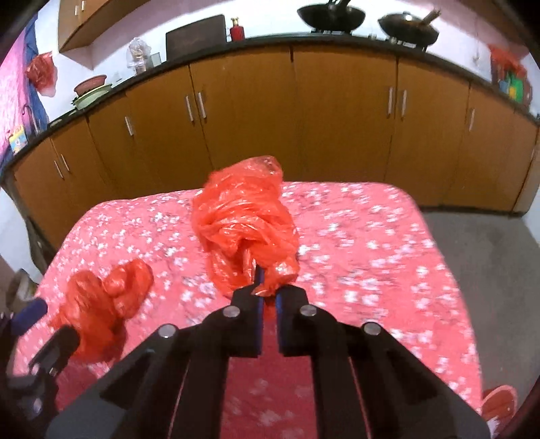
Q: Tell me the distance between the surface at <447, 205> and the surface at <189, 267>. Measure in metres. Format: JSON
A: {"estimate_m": 1.300}
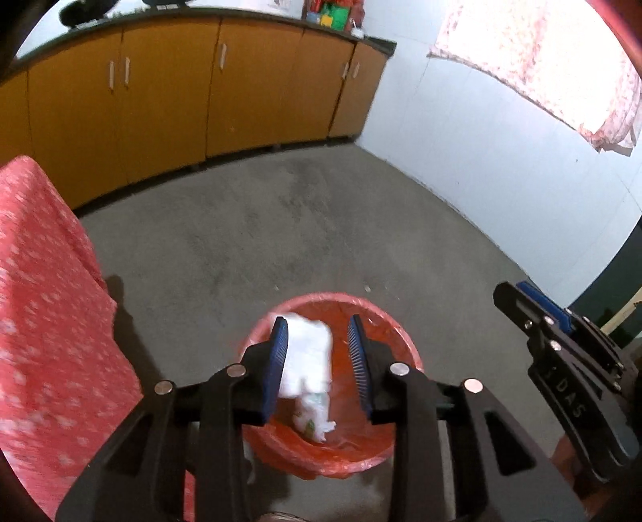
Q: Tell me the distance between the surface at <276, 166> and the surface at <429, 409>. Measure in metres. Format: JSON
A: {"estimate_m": 1.258}
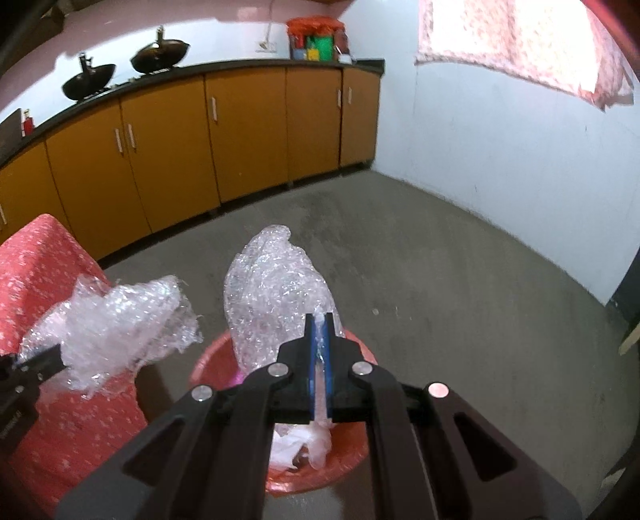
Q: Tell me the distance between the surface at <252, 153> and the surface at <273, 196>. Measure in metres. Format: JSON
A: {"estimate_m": 0.309}
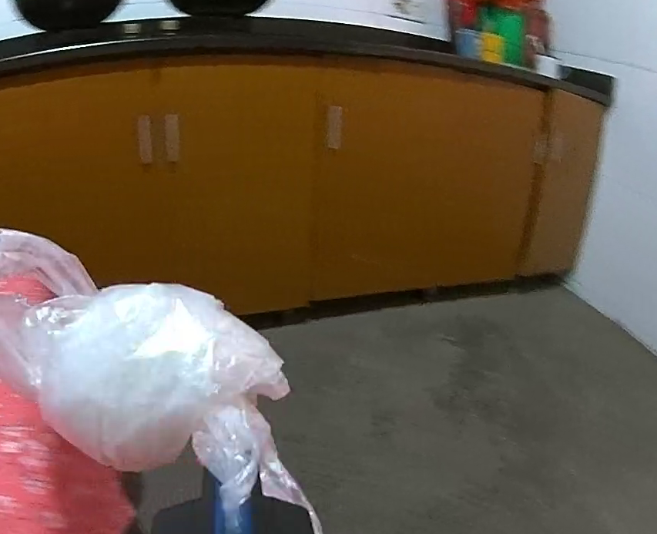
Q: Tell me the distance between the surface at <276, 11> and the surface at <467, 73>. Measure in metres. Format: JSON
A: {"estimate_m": 0.691}
